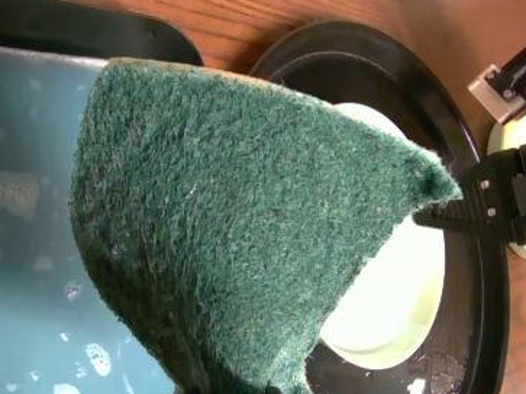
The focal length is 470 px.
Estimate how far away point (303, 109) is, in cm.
8.6
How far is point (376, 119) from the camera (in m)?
0.385
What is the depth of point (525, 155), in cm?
30.9
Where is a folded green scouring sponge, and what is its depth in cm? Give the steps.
Position in the image: (229, 232)
Opposite edges: (186, 389), (294, 92)
Size in pixels = sqrt((294 - 186)^2 + (389 - 92)^2) = 316 px
Physical size ≈ 5.8 cm
Depth = focal length * physical size / size in pixels = 470 * 5.8 / 316 = 8.6 cm
